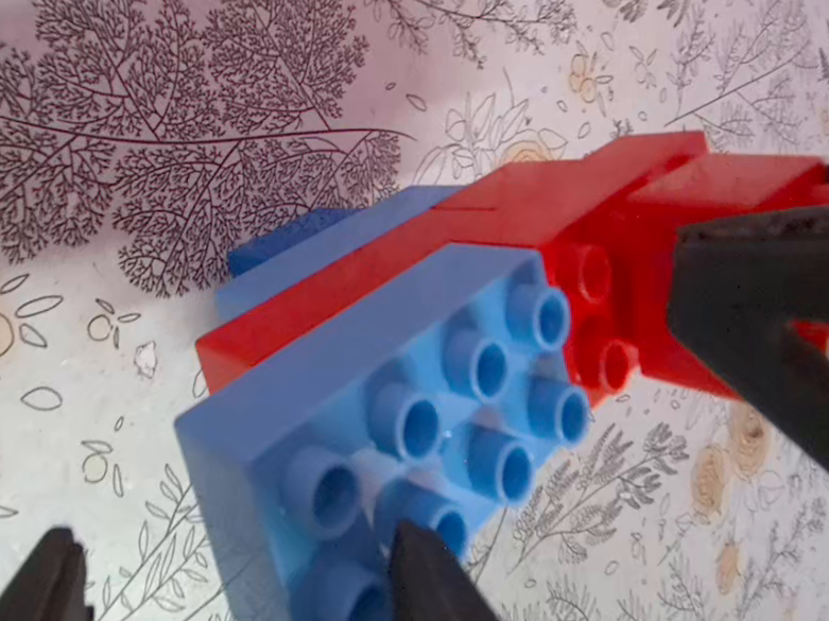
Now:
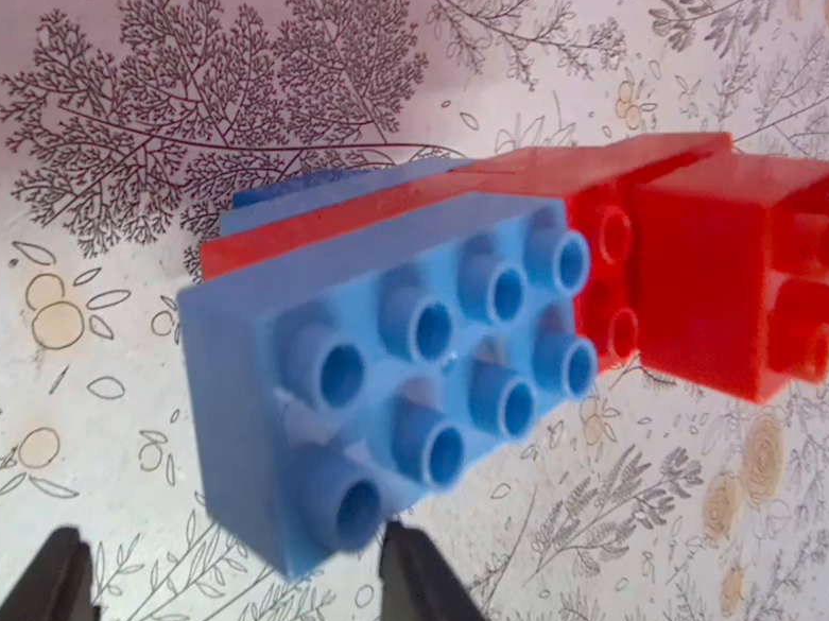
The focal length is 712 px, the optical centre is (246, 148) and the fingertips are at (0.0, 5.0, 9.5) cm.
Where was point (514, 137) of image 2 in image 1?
[465, 116]
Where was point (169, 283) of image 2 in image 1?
[104, 286]
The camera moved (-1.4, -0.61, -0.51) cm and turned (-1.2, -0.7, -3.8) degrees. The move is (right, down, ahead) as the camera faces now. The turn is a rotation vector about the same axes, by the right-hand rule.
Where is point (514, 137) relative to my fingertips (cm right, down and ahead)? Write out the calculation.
Same point in image 1: (465, 116)
Lens distortion: small
Without the rotation = (465, 116) rotated by (1.2, 0.7, 3.8) degrees = (477, 116)
Disparity in x = 477 - 514 = -37 px
Pixels from centre = 477 - 246 = 231 px
Depth = (focal length × move right - pixels from centre × move ahead) / disparity = (712 × (-1.4) - 231 × (-0.51)) / (-37) = (-996.8 - (-117.81)) / (-37) = -878.99 / (-37) = 23.8 cm
Right of the camera = (x - centre x) × depth / focal length = (514 - 246) × 23.8 / 712 = 9.0 cm
Down from the camera = (y - centre y) × depth / focal length = (137 - 148) × 23.8 / 712 = -0.4 cm
From the fingertips = (right, down, depth) - fingertips = (9.0, -0.4, 23.8) - (0.0, 5.0, 9.5) = (9.0, -5.4, 14.3) cm
Between the fingers? no
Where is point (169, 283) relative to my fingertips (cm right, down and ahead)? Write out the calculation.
Same point in image 1: (104, 286)
Lens distortion: small
Without the rotation = (104, 286) rotated by (1.2, 0.7, 3.8) degrees = (105, 261)
Disparity in x = 105 - 169 = -64 px
Pixels from centre = 105 - 246 = -141 px
Depth = (focal length × move right - pixels from centre × move ahead) / disparity = (712 × (-1.4) - (-141) × (-0.51)) / (-64) = (-996.8 - 71.91) / (-64) = -1068.71 / (-64) = 16.7 cm
Right of the camera ≈ -1.8 cm
Down from the camera ≈ 3.0 cm
From the fingertips = (right, down, depth) - fingertips = (-1.8, 3.0, 16.7) - (0.0, 5.0, 9.5) = (-1.8, -2.0, 7.2) cm
Between the fingers? no
